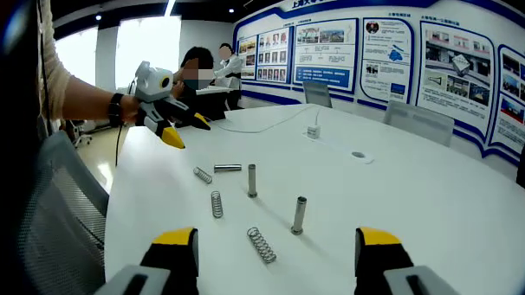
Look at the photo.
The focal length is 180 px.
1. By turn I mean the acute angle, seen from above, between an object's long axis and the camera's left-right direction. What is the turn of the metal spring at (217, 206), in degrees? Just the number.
73
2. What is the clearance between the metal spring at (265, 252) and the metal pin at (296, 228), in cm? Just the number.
4.1
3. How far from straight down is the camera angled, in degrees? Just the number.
67
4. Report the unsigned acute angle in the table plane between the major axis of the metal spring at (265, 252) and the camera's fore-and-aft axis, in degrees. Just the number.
28
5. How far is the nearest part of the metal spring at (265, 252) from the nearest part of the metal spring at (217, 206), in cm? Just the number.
4.9
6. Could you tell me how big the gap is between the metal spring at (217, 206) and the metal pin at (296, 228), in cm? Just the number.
10.3
